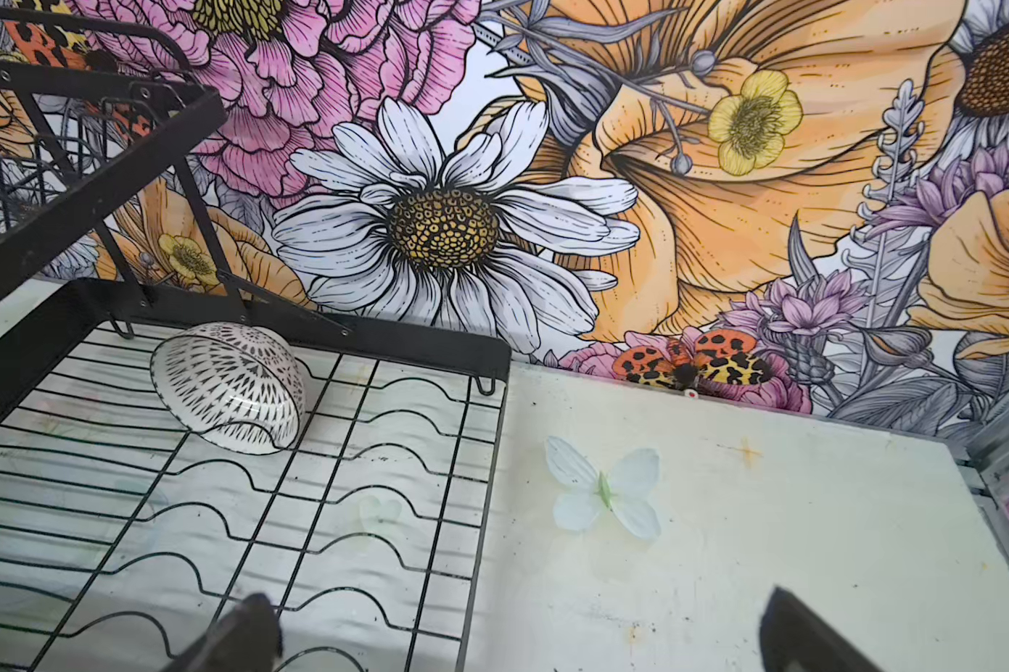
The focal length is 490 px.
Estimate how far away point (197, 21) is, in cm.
35.4
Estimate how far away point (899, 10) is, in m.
0.286
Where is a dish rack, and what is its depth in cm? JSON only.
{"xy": [54, 537], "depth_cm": 34.1}
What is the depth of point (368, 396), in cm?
43.5
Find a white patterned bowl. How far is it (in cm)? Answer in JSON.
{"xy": [223, 371], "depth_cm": 41.1}
